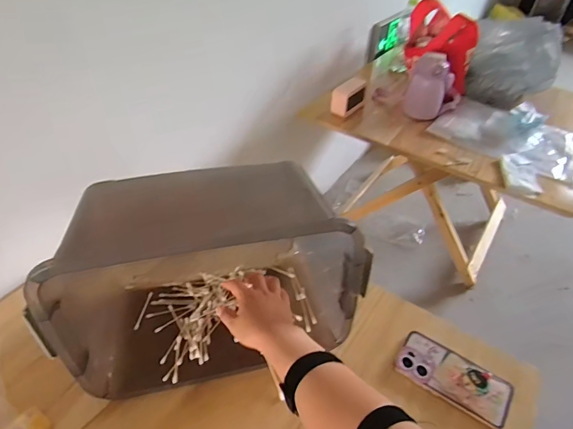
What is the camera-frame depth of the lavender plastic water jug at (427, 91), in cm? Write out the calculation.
Opposite edges: (431, 52), (431, 120)
Actual size across the line of sight ≈ 20.3 cm
Apparent size = 120 - 52 = 68 px
Focal length ≈ 390 px
Depth = focal length · actual size / apparent size = 390 · 20.3 / 68 = 116.4 cm
